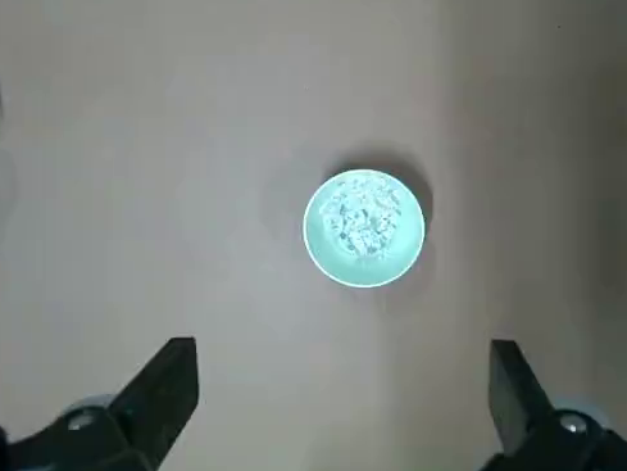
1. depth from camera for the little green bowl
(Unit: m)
0.591 metres.
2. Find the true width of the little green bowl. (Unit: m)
0.140 metres.
